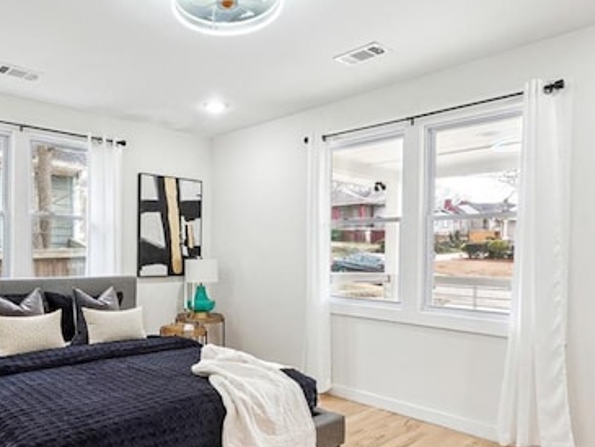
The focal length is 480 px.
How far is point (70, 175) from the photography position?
4366 millimetres

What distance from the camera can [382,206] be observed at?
429 centimetres

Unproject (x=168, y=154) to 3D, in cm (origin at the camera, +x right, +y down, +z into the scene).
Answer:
(-140, -74, 507)

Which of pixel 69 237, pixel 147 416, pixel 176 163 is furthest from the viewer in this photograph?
pixel 176 163

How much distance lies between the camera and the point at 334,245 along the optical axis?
4.57m

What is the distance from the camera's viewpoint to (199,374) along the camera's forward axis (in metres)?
2.65

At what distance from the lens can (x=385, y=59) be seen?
352 cm

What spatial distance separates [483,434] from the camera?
346 cm

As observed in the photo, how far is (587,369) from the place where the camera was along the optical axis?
3117 mm

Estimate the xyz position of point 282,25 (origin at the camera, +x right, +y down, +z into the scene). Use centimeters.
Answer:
(-11, -116, 290)

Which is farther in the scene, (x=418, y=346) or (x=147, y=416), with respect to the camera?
(x=418, y=346)

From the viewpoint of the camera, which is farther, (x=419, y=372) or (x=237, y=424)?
(x=419, y=372)

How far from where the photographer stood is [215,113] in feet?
15.1

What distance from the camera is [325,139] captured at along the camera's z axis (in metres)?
4.49

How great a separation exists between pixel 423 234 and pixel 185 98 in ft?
7.48

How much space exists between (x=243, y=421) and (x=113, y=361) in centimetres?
108

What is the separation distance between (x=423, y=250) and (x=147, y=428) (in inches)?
101

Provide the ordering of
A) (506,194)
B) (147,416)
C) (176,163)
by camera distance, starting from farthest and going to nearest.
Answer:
(176,163)
(506,194)
(147,416)

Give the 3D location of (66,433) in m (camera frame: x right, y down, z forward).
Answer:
(-0.94, 0.85, 1.81)

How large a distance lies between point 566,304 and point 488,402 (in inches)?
33.4

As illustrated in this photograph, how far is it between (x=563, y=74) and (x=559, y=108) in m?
0.21

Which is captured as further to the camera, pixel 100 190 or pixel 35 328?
pixel 100 190

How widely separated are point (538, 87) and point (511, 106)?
0.79ft
